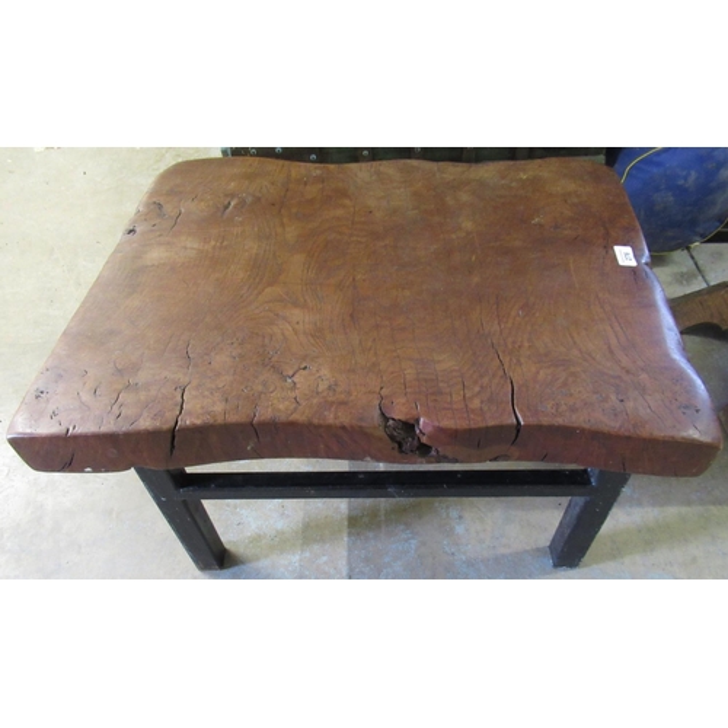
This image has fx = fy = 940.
Estimate the actual length of the wrought metal support frame at (385, 485). In centimeters, please.
Answer: 68 centimeters.
Could you estimate how far the wrought metal support frame at (385, 485) is from the camera? In centimeters, please.
Answer: 138 centimeters.
